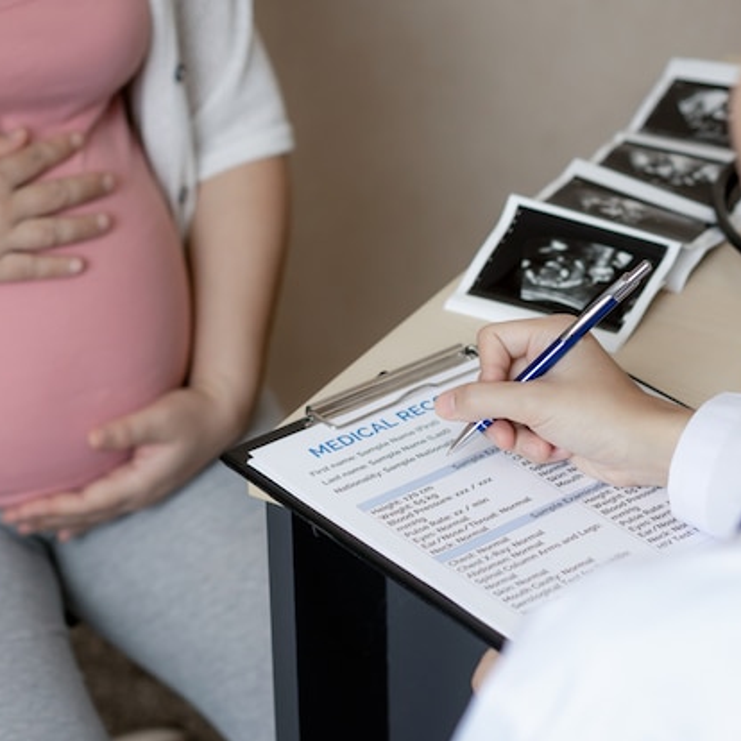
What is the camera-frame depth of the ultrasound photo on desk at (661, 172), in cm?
110.8
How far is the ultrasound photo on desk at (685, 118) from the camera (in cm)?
118.1
